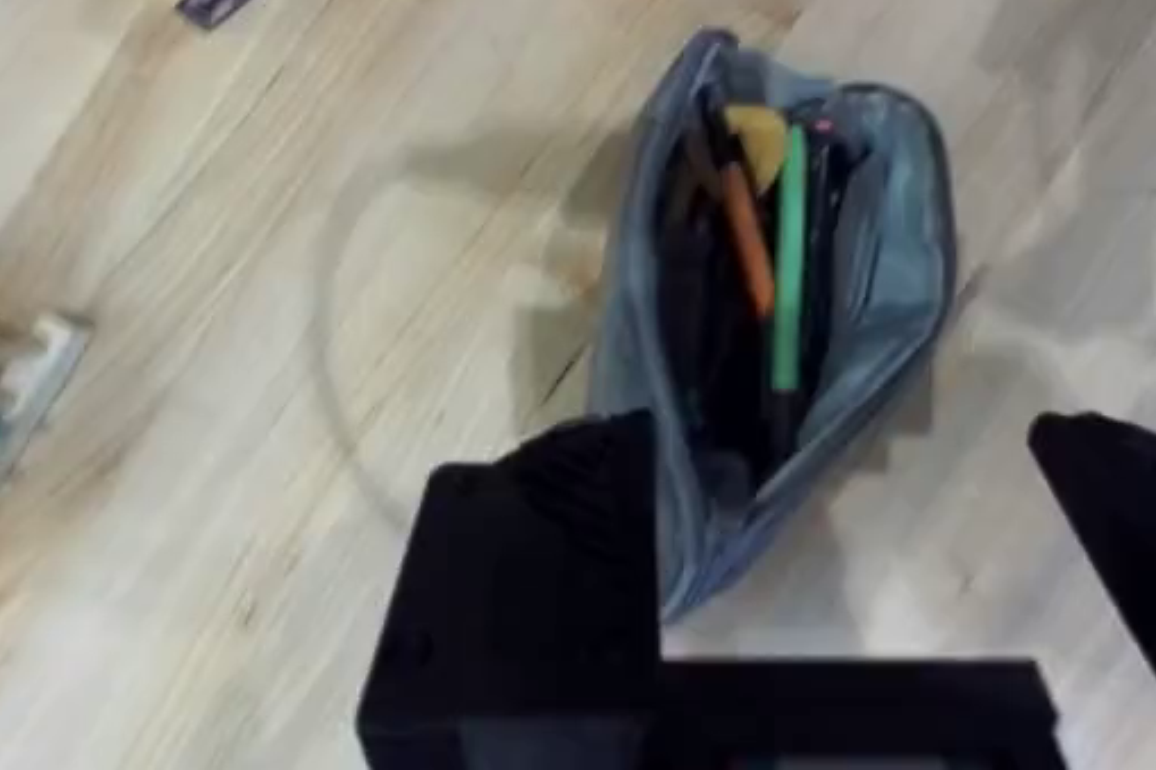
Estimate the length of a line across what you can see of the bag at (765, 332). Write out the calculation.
Physical size ≈ 20.9 cm
Opposite edges: (701, 603), (826, 82)
Apparent size = √((826 - 701)² + (603 - 82)²) = 536 px
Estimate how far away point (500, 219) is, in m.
0.360
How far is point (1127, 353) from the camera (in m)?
0.386
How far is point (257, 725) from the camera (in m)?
0.368
